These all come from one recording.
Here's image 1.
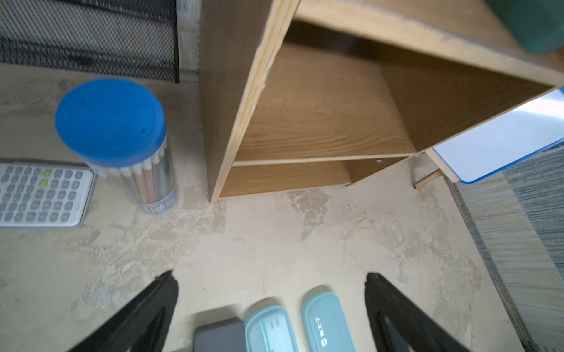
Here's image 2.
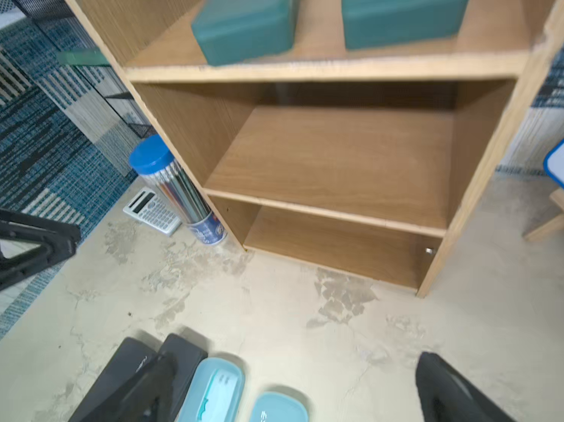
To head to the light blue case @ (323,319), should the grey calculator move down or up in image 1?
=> Down.
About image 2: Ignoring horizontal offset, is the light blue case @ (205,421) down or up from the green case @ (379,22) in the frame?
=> Down.
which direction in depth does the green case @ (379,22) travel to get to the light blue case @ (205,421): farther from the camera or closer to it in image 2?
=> Farther.
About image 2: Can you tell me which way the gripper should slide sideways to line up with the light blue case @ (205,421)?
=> Left.
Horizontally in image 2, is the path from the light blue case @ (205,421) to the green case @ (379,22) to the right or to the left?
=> Right.
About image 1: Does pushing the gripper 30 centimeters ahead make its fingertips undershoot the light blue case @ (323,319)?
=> No.
